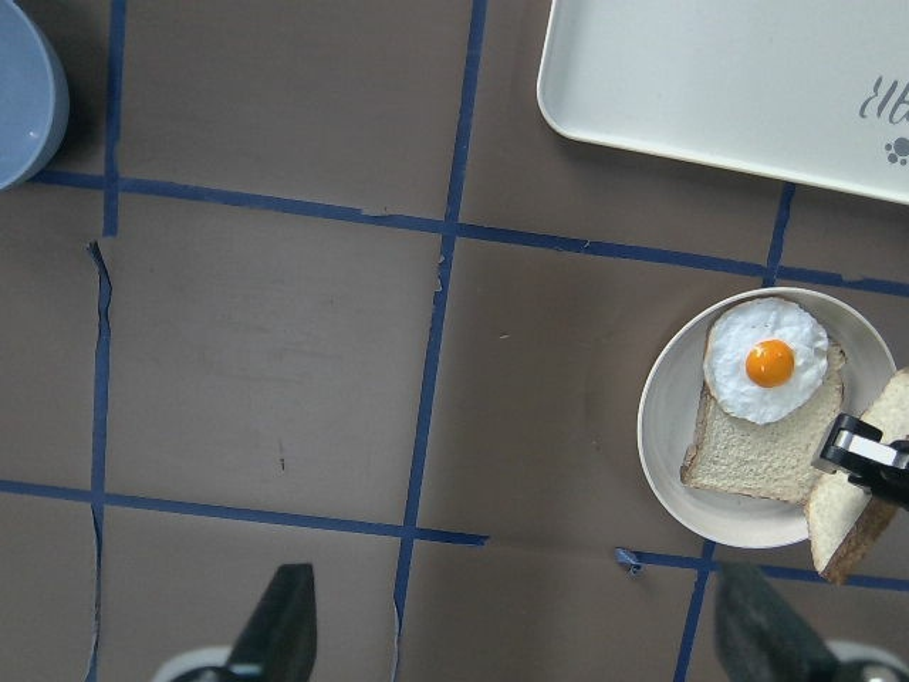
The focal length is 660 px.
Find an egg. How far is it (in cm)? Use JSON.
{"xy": [764, 358], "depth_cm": 46.5}
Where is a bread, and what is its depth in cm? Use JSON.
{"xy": [847, 519], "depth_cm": 39.9}
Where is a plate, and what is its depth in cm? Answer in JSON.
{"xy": [727, 519], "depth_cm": 51.0}
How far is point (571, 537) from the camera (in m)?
0.524
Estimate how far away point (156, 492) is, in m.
0.508
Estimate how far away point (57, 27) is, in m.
0.445
